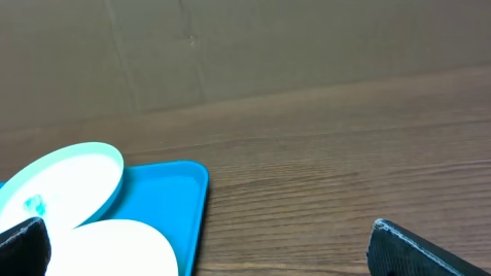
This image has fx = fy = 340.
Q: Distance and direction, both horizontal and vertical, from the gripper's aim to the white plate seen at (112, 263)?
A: left 3.8in / down 8.1in
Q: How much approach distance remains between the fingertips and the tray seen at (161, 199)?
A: 10.3in
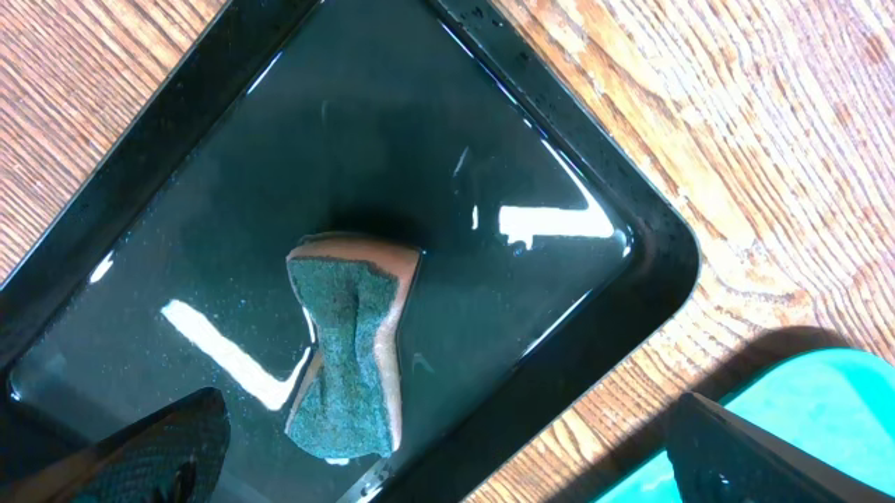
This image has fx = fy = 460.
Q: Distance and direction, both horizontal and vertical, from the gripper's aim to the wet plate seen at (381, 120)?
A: left 1.1in / up 1.5in
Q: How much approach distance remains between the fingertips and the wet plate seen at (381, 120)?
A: 4.7in
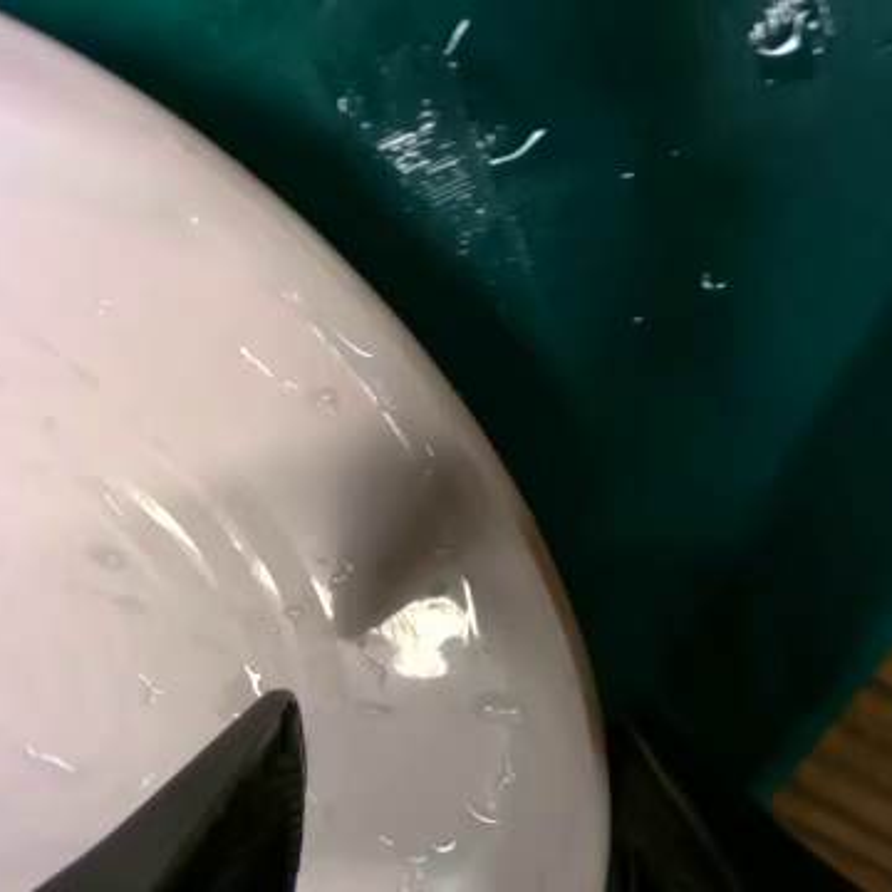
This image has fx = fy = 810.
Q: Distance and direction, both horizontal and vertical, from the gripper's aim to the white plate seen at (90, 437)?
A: left 1.8in / up 1.1in
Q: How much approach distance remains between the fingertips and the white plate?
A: 0.9in
